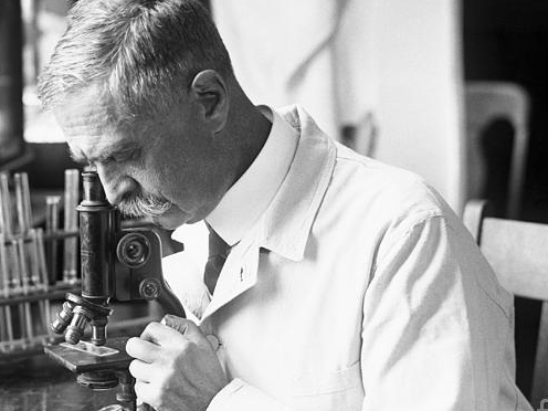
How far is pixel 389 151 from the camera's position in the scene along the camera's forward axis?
2763 millimetres

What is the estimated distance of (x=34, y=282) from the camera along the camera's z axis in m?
2.12

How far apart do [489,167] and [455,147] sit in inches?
131

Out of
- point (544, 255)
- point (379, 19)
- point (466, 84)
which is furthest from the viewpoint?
point (466, 84)

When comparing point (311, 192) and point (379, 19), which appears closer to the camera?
point (311, 192)

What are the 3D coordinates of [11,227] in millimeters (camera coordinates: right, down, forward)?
(-470, 39, 2127)

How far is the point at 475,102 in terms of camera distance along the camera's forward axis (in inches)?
193

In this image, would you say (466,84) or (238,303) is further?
(466,84)

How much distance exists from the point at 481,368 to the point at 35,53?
3.23 metres

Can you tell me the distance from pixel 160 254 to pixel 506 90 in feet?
11.0

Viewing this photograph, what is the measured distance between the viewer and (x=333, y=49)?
8.69ft

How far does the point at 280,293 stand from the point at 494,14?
4626mm

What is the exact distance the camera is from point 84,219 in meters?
1.71

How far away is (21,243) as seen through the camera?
2098 mm

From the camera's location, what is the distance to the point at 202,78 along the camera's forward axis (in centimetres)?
155

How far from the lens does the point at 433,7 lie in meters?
2.66

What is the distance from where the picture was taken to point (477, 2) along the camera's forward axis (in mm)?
6024

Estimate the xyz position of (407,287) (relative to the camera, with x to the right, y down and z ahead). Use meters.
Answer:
(0.17, 0.10, 1.50)

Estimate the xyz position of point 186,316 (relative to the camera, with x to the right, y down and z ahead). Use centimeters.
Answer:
(-14, 17, 186)

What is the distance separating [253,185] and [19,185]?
61cm

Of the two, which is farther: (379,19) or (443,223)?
(379,19)

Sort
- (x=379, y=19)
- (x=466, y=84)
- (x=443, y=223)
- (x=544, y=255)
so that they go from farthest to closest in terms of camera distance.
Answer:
(x=466, y=84) > (x=379, y=19) > (x=544, y=255) > (x=443, y=223)

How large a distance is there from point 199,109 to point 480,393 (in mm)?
510
